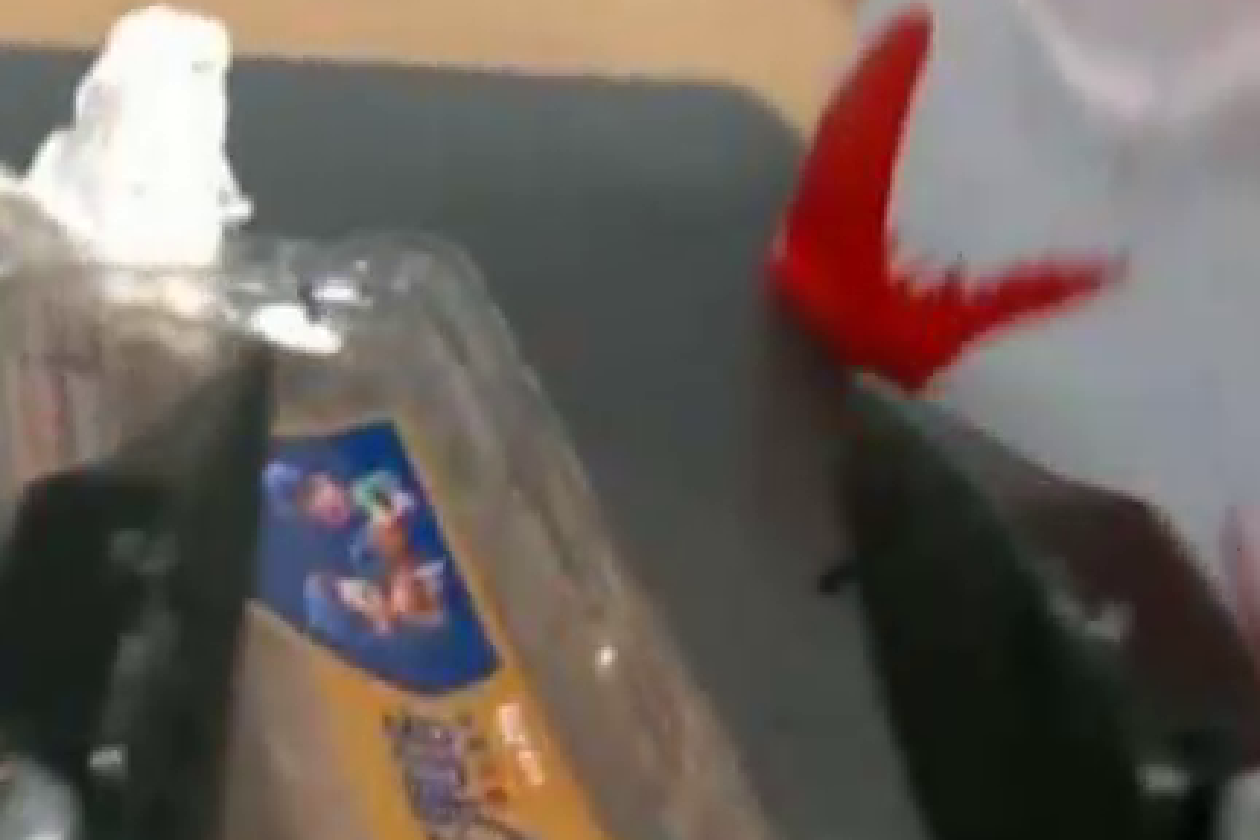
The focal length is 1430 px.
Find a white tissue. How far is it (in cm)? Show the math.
Position in the image: (126, 185)
Endpoints: (109, 36), (109, 263)
Apparent size = 263 - 36 = 227 px
True size ≈ 4.9 cm
Distance = focal length × true size / apparent size = 1430 × 4.9 / 227 = 30.9 cm
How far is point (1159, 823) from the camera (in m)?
0.082
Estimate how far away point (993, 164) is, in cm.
34.2
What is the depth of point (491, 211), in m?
0.434
